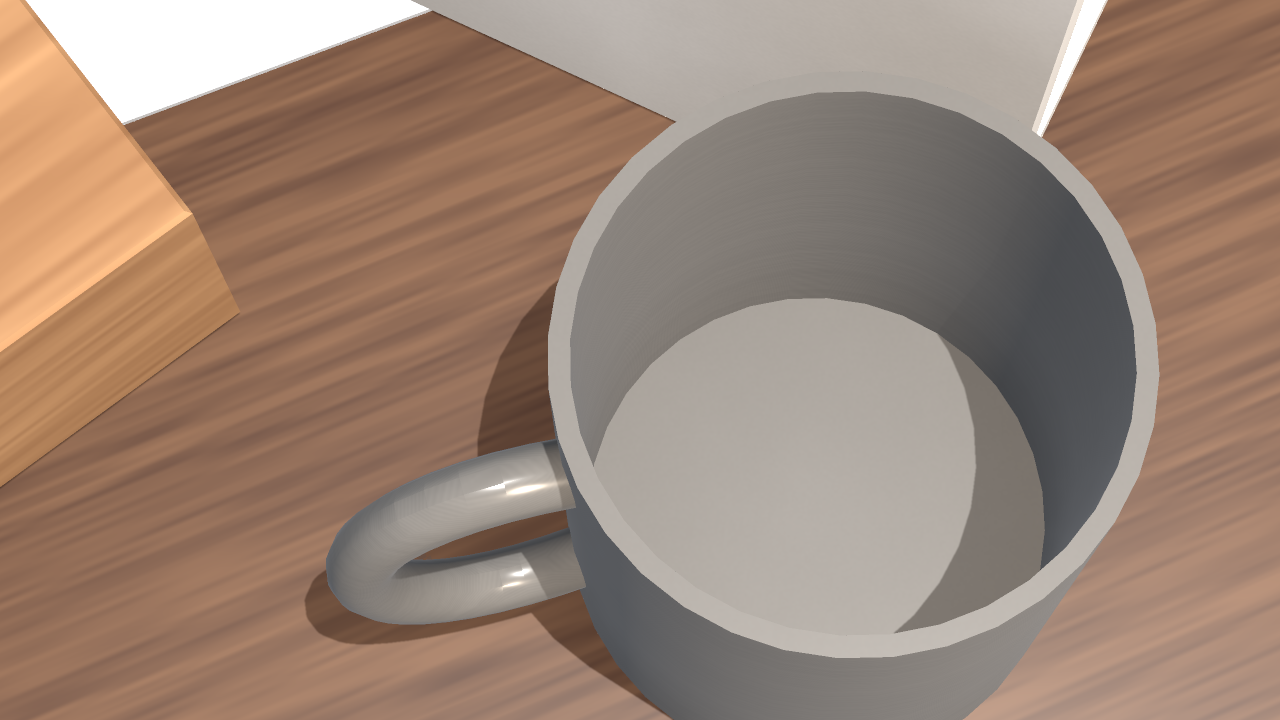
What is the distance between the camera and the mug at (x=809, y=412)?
47.7 cm.
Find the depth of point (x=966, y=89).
42.4 cm.
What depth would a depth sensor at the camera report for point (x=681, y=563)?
47.0 cm.
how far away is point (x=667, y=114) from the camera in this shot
49.4 cm.
